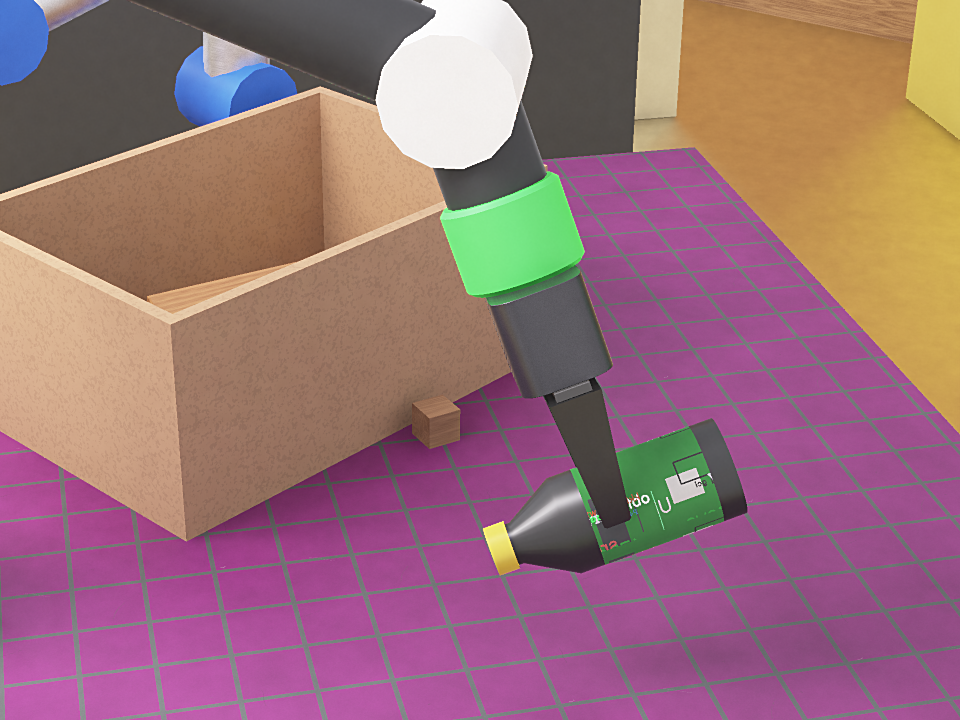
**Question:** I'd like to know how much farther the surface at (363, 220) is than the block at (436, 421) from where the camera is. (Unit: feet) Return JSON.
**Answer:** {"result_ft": 0.7}

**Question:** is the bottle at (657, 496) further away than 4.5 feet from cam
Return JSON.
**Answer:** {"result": false}

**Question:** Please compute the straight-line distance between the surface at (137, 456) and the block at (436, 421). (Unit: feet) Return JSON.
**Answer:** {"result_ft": 0.8}

